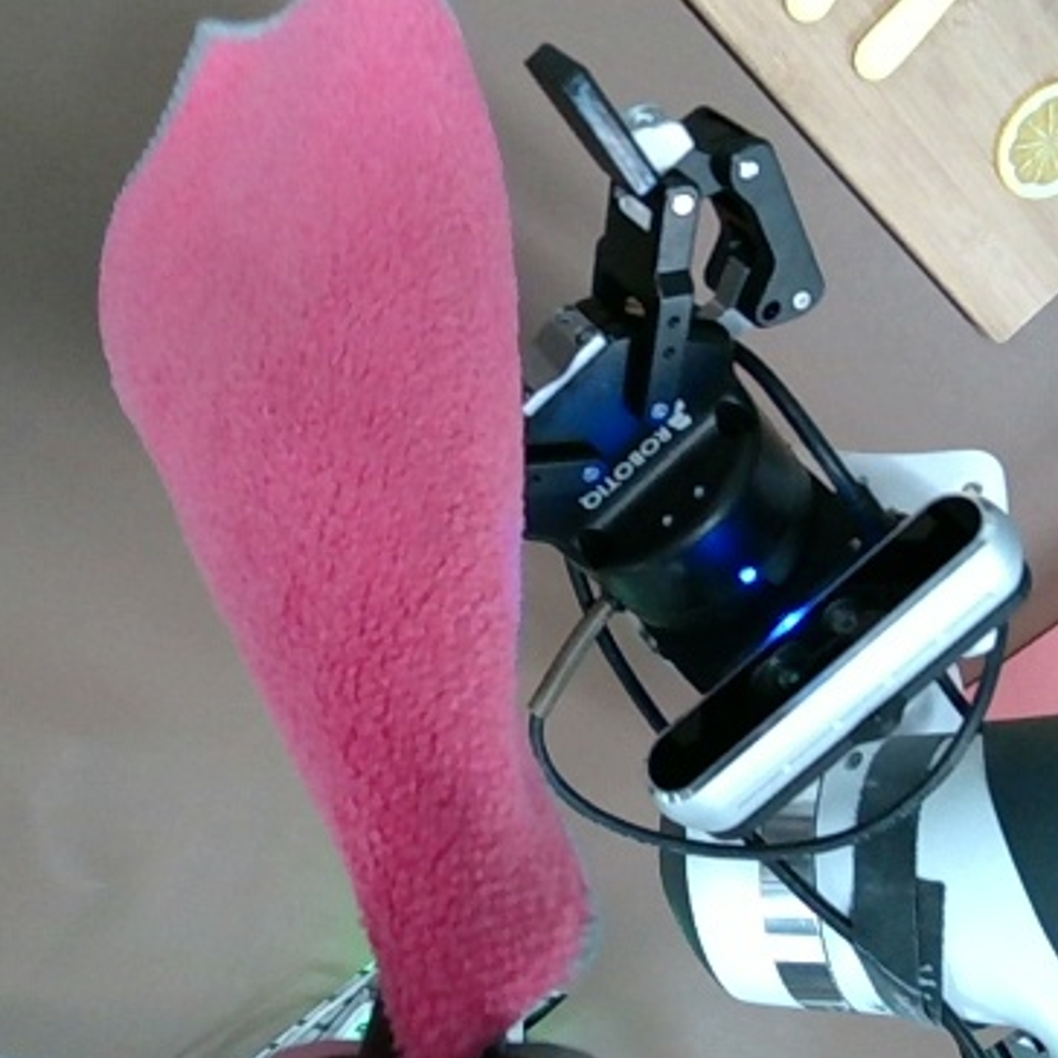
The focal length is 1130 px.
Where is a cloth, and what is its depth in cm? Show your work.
Position in the image: (350, 501)
Edge pixels: (276, 16), (386, 1013)
Size in pixels = √((386 − 276)² + (1013 − 16)²) = 1003 px
True size ≈ 13.3 cm
Depth = focal length × true size / size in pixels = 1130 × 13.3 / 1003 = 15.0 cm
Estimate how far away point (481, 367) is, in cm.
14.5
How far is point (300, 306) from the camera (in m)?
0.14
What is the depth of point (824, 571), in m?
0.33
